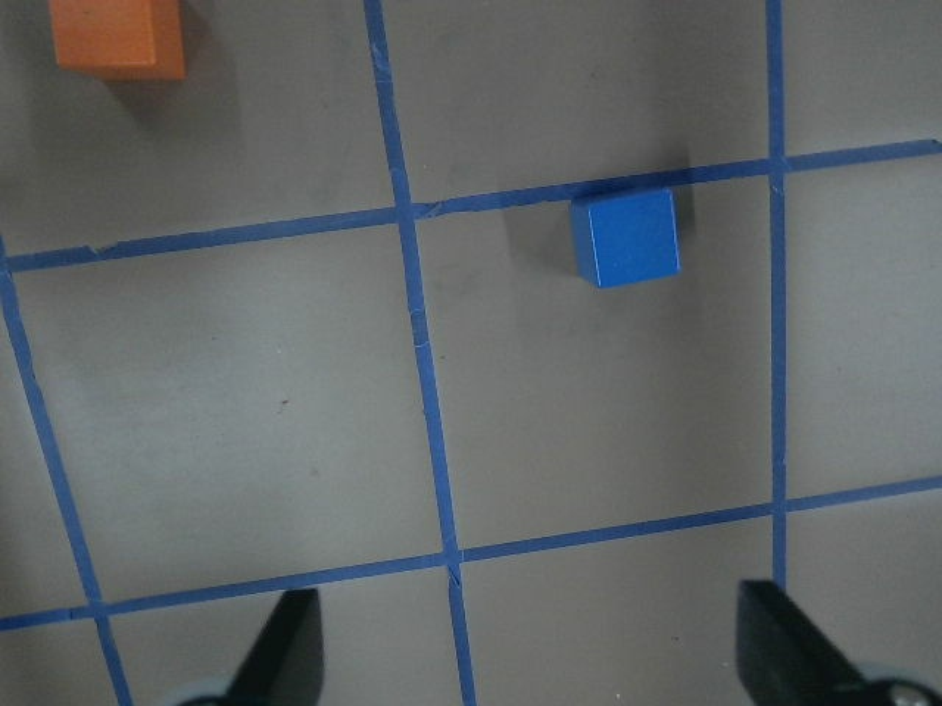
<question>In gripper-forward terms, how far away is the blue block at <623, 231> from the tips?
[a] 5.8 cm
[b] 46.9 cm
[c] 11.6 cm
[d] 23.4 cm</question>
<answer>[d]</answer>
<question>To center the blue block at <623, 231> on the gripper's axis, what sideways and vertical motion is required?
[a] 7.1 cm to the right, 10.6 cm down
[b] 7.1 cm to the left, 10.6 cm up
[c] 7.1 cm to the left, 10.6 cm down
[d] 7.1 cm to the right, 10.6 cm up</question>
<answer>[d]</answer>
